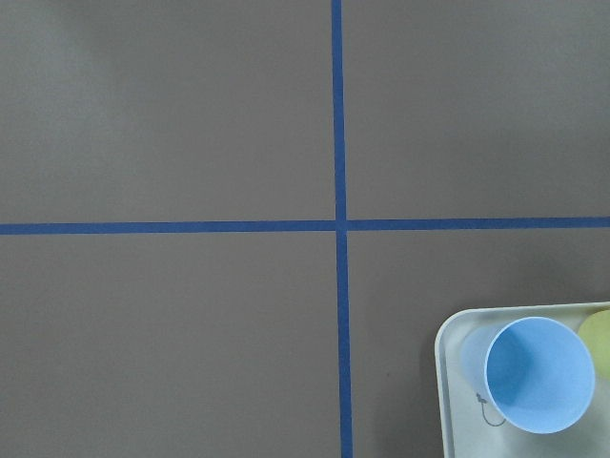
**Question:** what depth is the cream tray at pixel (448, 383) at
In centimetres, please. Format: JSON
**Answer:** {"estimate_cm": 38.0}

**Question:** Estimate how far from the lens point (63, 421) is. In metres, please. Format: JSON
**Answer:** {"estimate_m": 0.377}

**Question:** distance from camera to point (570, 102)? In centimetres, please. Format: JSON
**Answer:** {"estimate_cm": 42.4}

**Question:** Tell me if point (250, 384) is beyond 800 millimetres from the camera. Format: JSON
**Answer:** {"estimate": false}

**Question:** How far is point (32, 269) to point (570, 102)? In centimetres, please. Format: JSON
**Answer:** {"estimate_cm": 52.5}

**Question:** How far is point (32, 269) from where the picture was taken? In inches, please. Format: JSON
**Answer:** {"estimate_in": 15.7}

